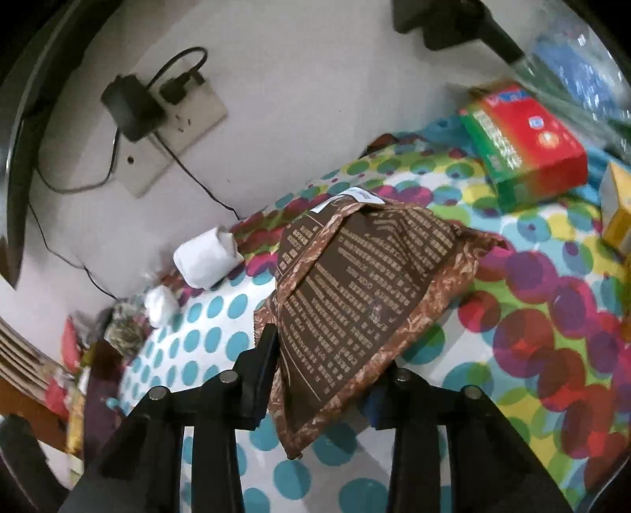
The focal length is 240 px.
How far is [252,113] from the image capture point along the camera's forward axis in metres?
0.202

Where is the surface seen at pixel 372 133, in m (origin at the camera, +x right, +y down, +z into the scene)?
(0.062, -0.143, 0.226)

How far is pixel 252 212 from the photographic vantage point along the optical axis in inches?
11.55

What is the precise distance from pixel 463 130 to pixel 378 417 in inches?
9.26

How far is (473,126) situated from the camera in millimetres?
129

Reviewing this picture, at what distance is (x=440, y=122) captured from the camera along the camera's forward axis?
7.65 inches

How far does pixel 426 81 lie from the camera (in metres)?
0.176

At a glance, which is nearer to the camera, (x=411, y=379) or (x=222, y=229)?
(x=411, y=379)

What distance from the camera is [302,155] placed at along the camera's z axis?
242 millimetres

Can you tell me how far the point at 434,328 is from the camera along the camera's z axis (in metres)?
0.108

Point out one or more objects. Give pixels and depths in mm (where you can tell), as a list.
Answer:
- brown printed snack bag [363, 296]: 81 mm
- red-green box [521, 146]

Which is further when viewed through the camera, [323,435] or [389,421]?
[323,435]

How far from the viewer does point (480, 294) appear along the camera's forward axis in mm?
103

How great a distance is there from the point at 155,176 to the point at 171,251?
13.0 centimetres

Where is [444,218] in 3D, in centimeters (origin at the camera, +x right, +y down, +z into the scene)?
(8.5, -3.3, 14.1)

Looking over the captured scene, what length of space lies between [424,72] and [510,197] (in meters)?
0.169

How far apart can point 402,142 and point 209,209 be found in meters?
0.241

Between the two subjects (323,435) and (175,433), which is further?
(323,435)
